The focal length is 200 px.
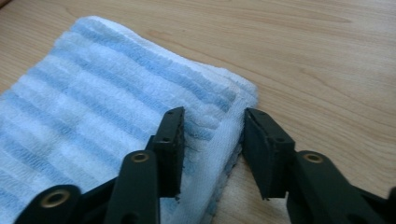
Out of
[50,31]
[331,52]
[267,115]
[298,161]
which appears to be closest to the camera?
[298,161]

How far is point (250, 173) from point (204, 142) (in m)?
0.033

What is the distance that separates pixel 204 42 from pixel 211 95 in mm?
71

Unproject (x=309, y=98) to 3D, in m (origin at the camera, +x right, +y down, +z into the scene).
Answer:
(0.067, -0.008, 0.119)

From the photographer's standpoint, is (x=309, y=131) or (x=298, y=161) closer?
(x=298, y=161)

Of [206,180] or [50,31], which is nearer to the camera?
[206,180]

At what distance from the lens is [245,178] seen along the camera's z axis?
0.101m

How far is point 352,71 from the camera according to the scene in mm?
126

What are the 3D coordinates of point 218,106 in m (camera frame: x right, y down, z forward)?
(0.009, -0.003, 0.090)

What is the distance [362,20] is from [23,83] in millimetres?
227

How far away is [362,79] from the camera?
0.122 metres

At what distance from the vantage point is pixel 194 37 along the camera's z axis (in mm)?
151

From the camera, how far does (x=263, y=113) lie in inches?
3.41

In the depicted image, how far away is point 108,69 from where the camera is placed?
115 mm

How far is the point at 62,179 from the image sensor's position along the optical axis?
0.294 feet

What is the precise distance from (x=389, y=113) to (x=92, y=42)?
0.573 ft

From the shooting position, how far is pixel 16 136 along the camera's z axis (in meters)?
0.099
